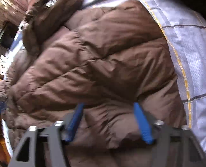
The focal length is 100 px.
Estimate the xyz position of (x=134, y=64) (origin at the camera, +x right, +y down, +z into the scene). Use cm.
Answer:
(3.4, -2.1, 10.3)

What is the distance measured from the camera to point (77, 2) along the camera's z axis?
8.55 inches

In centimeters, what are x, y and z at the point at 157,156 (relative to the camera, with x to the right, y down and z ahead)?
(3.1, 4.4, 3.9)

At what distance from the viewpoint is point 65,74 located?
116 mm

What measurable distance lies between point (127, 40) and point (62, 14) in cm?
21.5

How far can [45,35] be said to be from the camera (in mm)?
204

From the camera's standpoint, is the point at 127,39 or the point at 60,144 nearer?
the point at 60,144

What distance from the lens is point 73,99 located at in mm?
115

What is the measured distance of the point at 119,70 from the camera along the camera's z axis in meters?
0.106

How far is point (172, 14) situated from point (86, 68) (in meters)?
0.218

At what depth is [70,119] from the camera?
8.1 cm

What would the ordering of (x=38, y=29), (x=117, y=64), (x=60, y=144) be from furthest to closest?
1. (x=38, y=29)
2. (x=117, y=64)
3. (x=60, y=144)

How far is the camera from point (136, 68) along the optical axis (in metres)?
0.103

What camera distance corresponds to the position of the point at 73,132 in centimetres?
7.3

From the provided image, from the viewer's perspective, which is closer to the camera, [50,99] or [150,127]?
[150,127]

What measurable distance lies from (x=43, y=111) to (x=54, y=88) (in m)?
0.039

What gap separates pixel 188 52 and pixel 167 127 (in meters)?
0.138
